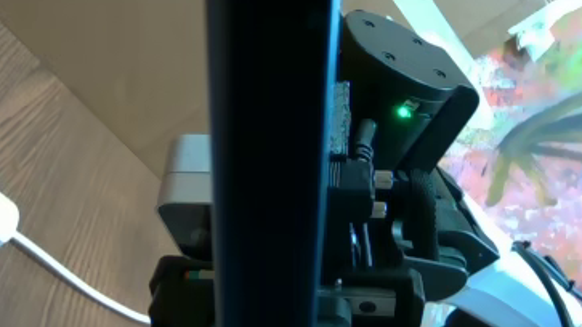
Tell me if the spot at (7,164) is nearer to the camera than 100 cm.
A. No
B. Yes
B

